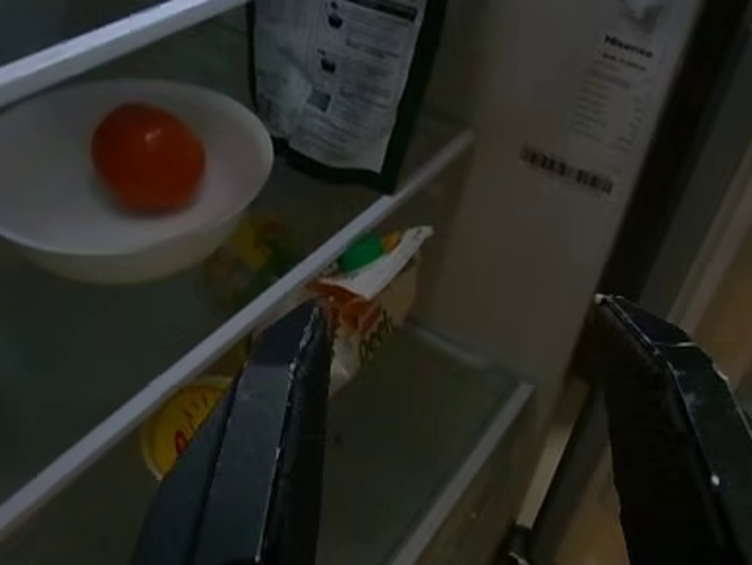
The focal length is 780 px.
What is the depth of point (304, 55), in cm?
48.3
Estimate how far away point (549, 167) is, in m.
0.571
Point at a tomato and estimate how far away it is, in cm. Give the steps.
Location: (147, 157)
Edge pixels: (106, 117), (190, 201)
Apparent span = √((190 - 106)² + (201 - 117)²) = 119 px
Actual span ≈ 6.4 cm
Depth = focal length × actual span / apparent span = 780 × 6.4 / 119 = 41.9 cm
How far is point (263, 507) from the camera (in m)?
0.070
